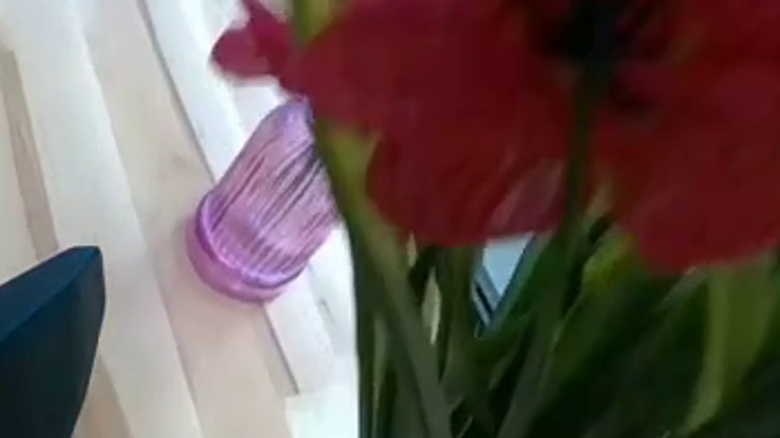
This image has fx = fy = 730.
Query: In a selfie-style mirrored version of this photo, is the pink vase on the left side?
Result: no
Query: If someone blew on the pink vase from the side facing the middle of the photo, which way would it drift in the image, left or right?
Result: left
